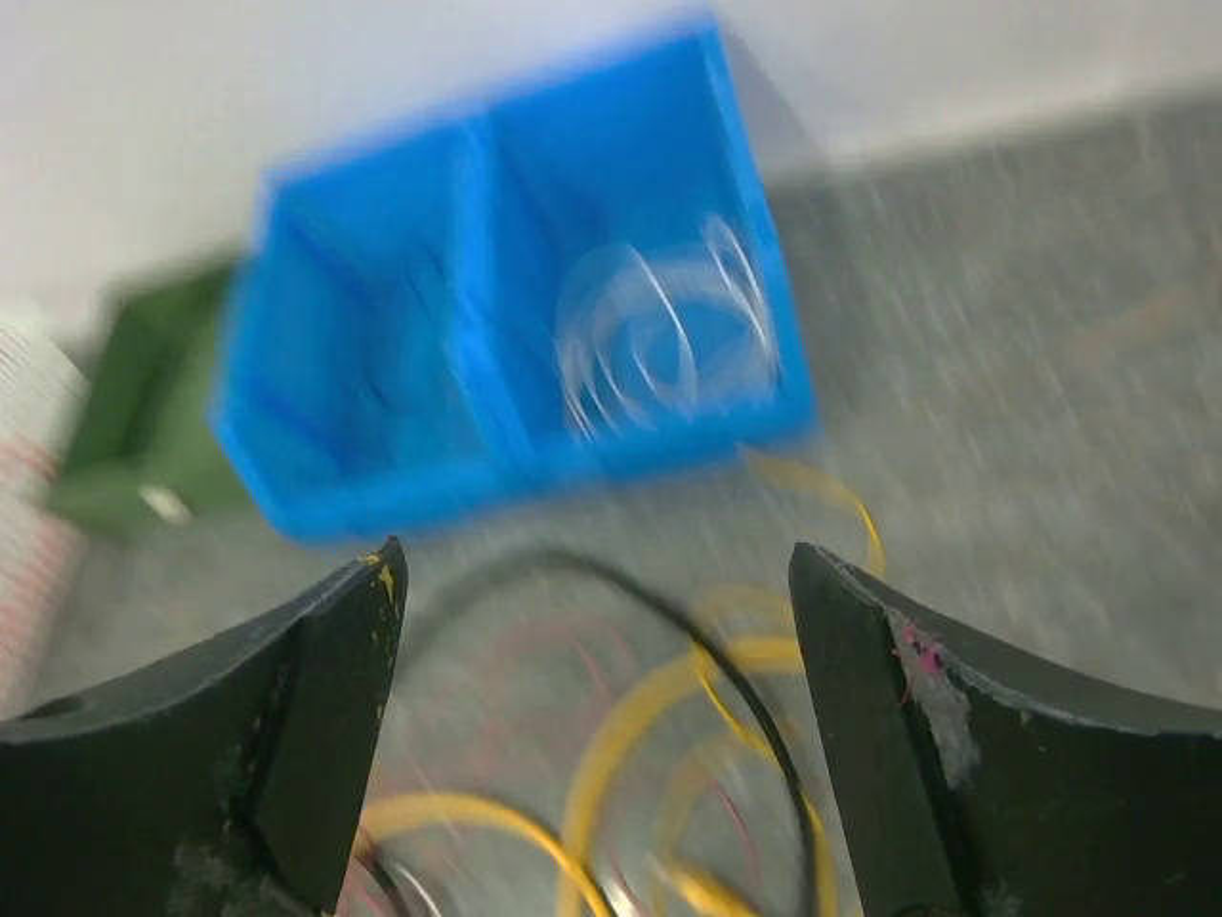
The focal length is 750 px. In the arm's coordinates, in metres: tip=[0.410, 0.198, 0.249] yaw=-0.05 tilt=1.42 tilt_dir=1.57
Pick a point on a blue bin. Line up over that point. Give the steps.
Blue bin: pixel (396, 396)
Where the gripper would land: (766, 757)
Gap right in the picture ≈ -0.217 m
Gap up in the picture ≈ 0.240 m
Picture right, in the arm's axes = (cos(yaw), sin(yaw)) = (cos(-0.05), sin(-0.05)) = (0.999, -0.050)
Picture up, in the arm's axes = (-sin(yaw), cos(yaw)) = (0.050, 0.999)
Move = gap right × picture right + gap up × picture up = -0.217 × (0.999, -0.050) + 0.240 × (0.050, 0.999) = (-0.205, 0.251) m
New position = tip + move = (0.410, 0.198) + (-0.205, 0.251) = (0.205, 0.449) m
Length of the move = √((-0.205)² + 0.251²) = 0.324 m
Lined up before the move (within 0.02 m)? 0.324 ≥ 0.02, so no
